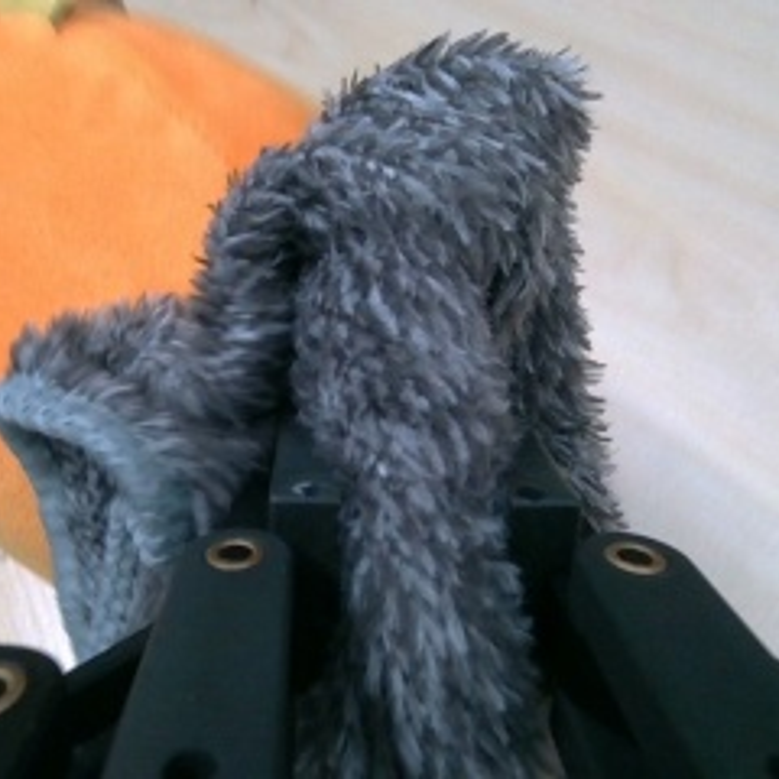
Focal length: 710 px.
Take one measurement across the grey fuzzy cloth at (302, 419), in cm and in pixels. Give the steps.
Real size: about 8.1 cm
Opposite edges: (7, 440), (597, 400)
Size in the image = sqrt((597 - 7)^2 + (440 - 400)^2) = 591 px
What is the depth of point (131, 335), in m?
0.093
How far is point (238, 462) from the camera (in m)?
0.088
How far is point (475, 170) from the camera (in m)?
0.080
